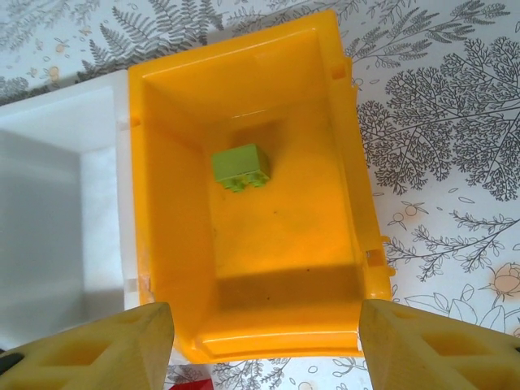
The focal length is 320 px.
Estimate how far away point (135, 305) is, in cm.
16.2
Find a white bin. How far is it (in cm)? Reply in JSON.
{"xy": [69, 264], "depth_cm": 24.5}
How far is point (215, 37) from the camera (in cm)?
26.3
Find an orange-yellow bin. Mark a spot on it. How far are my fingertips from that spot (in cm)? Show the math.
Where the fingertips would meet: pixel (266, 315), depth ≈ 9.3 cm
Orange-yellow bin: pixel (266, 271), depth ≈ 22.2 cm
Ahead = object depth - fingertip depth = 22.2 - 9.3 = 12.9 cm
Right of the fingertips ≈ 0.1 cm
Down from the fingertips ≈ 1.8 cm
Distance = √(ahead² + right² + down²) = √(12.9² + 0.1² + 1.8²) = 13.0 cm
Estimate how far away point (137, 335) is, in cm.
7.1
